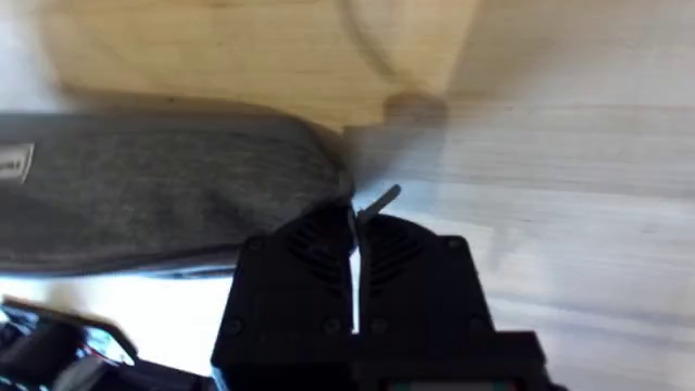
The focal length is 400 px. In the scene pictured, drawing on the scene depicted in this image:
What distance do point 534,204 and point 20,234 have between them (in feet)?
0.86

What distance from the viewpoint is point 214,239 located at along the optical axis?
7.82 inches

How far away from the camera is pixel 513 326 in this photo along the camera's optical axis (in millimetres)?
258

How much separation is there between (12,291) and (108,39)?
17.60 inches

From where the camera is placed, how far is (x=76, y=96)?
252 mm

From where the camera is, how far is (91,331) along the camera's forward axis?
18.91 inches

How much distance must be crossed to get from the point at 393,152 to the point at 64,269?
17.3 cm

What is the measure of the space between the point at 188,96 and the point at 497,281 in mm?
212

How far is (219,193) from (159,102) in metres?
0.08

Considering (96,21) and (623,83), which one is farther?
(96,21)

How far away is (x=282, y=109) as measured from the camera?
0.698ft

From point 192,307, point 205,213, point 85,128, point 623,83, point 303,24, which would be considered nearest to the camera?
point 623,83

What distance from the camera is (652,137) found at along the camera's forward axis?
0.17 meters

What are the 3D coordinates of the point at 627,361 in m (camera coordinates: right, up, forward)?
(0.171, -0.107, 0.247)

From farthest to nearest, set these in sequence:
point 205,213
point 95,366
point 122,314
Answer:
point 95,366 → point 122,314 → point 205,213

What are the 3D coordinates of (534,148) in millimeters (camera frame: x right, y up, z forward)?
(85, 19, 184)

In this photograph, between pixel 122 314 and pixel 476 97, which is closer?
pixel 476 97

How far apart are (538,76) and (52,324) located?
60.8 cm

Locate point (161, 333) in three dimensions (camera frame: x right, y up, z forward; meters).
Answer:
(-0.206, -0.156, 0.429)

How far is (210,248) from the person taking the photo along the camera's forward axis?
0.20 m

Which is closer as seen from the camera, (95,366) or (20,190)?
(20,190)

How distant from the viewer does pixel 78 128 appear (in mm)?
225

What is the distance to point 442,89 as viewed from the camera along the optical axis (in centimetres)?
18.1
